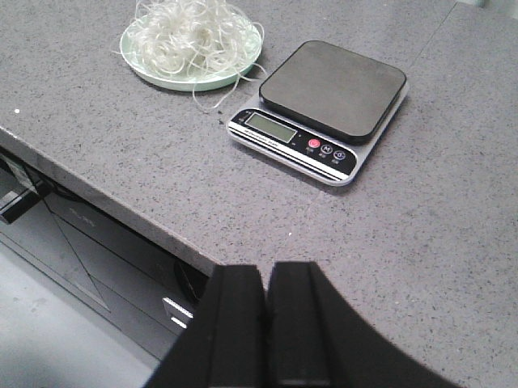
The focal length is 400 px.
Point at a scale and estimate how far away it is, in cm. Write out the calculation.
Location: (317, 116)
Opposite edges: (266, 80), (379, 135)
Size in pixels = sqrt((379 - 266)^2 + (135 - 80)^2) = 126 px
Physical size: about 14.1 cm
Depth = focal length * physical size / size in pixels = 400 * 14.1 / 126 = 44.8 cm
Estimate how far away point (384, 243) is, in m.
0.368
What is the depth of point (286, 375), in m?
0.071
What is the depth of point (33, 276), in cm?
121.4
